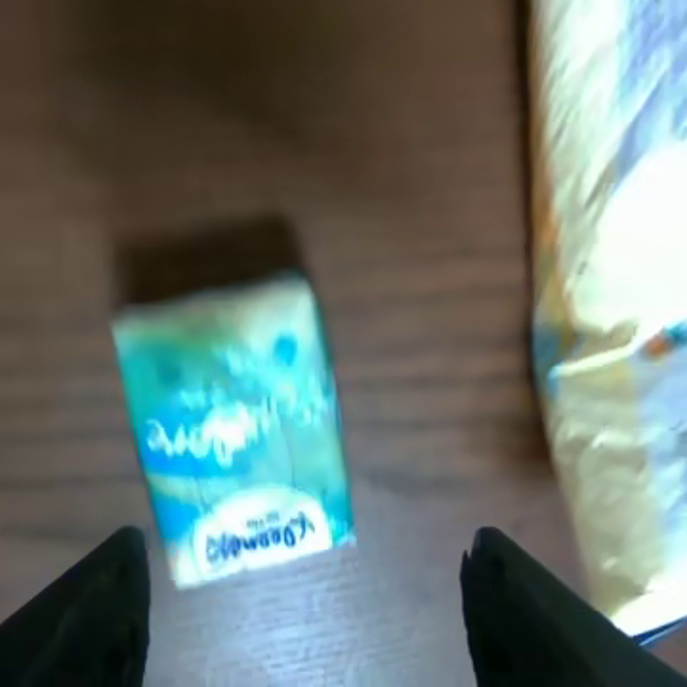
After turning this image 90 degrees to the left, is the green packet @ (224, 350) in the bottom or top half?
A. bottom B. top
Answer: A.
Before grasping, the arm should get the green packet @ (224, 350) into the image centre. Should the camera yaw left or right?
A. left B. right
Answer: A.
